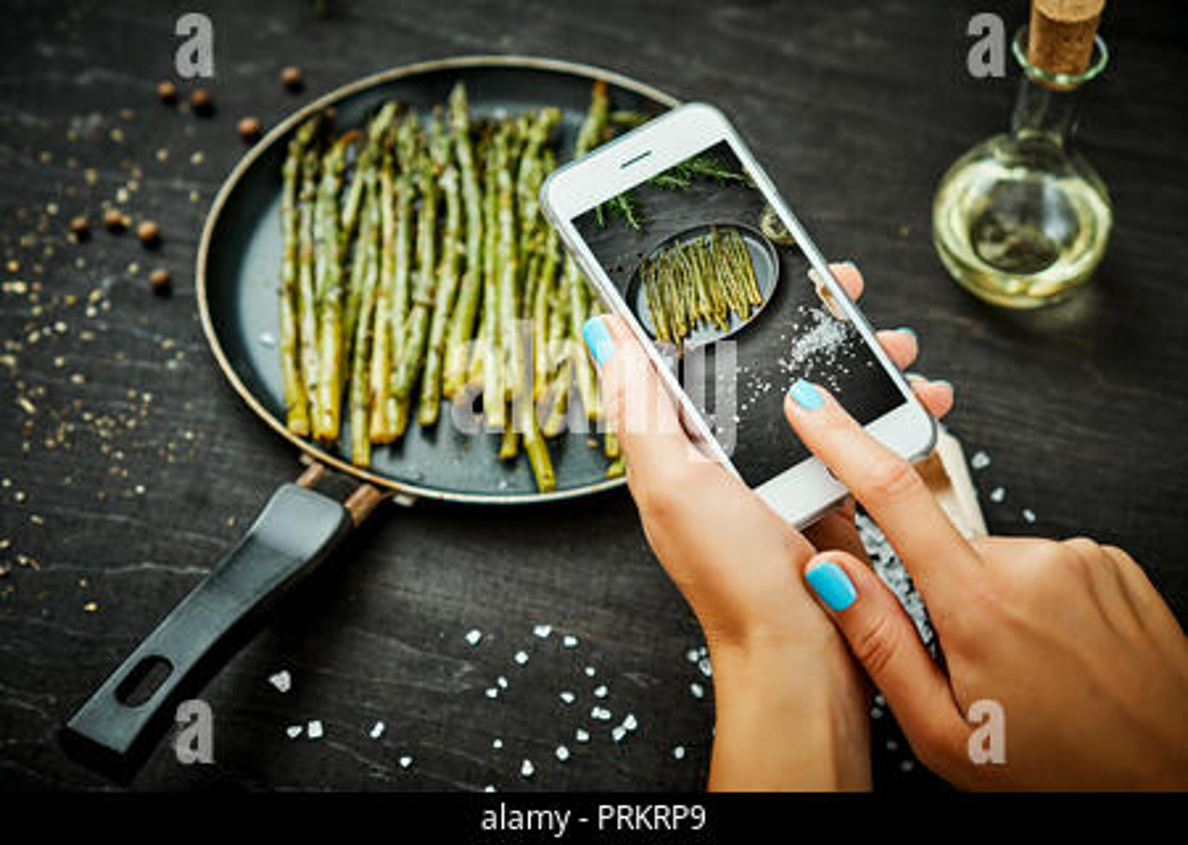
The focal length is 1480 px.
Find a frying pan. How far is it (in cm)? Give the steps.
Pixel: (262, 389)
Edges: (125, 775), (500, 56)
Size in the image = √((500 − 125)² + (775 − 56)²) = 811 px
Actual size ≈ 35.1 cm
Depth = focal length × actual size ÷ size in the image = 1480 × 35.1 ÷ 811 = 64.1 cm
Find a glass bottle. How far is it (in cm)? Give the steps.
Pixel: (1025, 199)
Edges: (1001, 304), (1096, 38)
Size in the image = √((1096 − 1001)² + (304 − 38)²) = 282 px
Actual size ≈ 12.6 cm
Depth = focal length × actual size ÷ size in the image = 1480 × 12.6 ÷ 282 = 66.1 cm
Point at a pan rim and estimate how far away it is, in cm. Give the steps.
Pixel: (275, 138)
Edges: (328, 466), (455, 59)
Size in the image = √((455 − 328)² + (466 − 59)²) = 426 px
Actual size ≈ 20.3 cm
Depth = focal length × actual size ÷ size in the image = 1480 × 20.3 ÷ 426 = 70.5 cm
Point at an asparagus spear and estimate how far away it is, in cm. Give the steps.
Pixel: (291, 281)
Edges: (294, 431), (304, 122)
Size in the image = √((304 − 294)² + (431 − 122)²) = 309 px
Actual size ≈ 13.4 cm
Depth = focal length × actual size ÷ size in the image = 1480 × 13.4 ÷ 309 = 64.2 cm
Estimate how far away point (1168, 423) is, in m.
0.648
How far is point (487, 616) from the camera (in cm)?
62.4
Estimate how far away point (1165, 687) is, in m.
0.497
